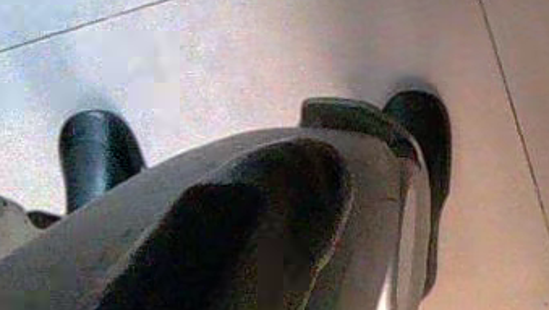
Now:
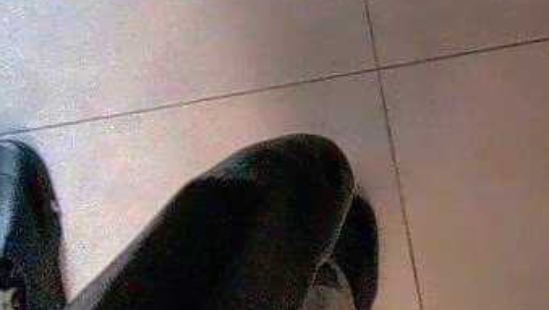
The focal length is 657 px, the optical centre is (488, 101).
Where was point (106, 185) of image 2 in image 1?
[209, 57]
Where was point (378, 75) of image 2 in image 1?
out of view
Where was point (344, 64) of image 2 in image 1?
out of view
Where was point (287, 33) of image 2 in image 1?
out of view
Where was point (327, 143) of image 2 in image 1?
on the gripper
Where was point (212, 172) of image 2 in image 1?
on the gripper
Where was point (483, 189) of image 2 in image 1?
out of view
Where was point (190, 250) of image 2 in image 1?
on the gripper
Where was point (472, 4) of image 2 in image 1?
out of view
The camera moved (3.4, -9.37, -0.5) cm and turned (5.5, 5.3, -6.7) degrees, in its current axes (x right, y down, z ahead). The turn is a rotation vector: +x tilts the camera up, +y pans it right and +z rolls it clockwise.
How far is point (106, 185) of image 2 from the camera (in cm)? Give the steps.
In image 1: (209, 57)
Lens distortion: small
Corrected for the turn = (209, 57) rotated by (-5.5, -5.3, 6.7) degrees = (139, 82)
Disparity in y = 82 − 185 = -103 px
Pixels from centre = 82 − 101 = -19 px
Depth = (focal length × move down − pixels from centre × move ahead) ÷ disparity = (657 × (-9.37) − (-19) × (-0.5)) ÷ (-103) = (-6156.09 − 9.5) ÷ (-103) = -6165.59 ÷ (-103) = 59.9 cm
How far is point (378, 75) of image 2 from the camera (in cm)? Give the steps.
In image 1: out of view, so can't triangulate
Depth ≈ 62.4 cm
